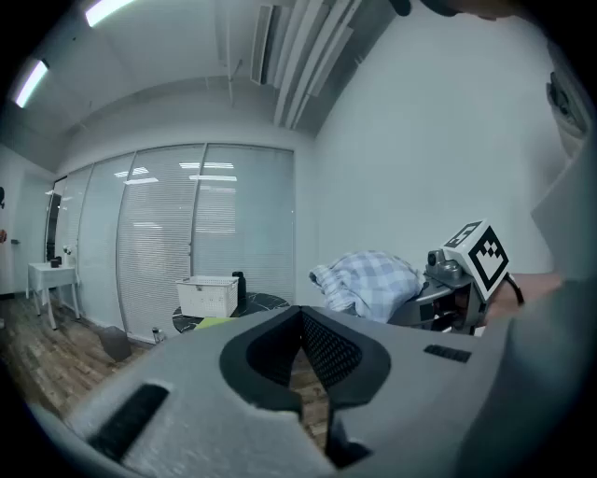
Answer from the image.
Q: Point (x=384, y=246) is how far from the camera, in inches?
A: ~28.0 inches
Q: Where along the depth axis is the basket at (x=207, y=295), counting from the camera, in inches?
A: ~27.0 inches
Q: If I'm looking through this camera, how far away is point (x=192, y=129), in inches?
A: ~49.5 inches
Q: I wonder if point (x=383, y=118) is further away from the camera than point (x=376, y=324).
A: Yes
Q: Range to point (x=202, y=274), in inches?
A: ~49.3 inches
Q: Say the depth of point (x=186, y=306). (in inches)
A: ~26.2 inches
Q: what depth is point (x=369, y=233) at
(in inches)
A: ~32.7 inches
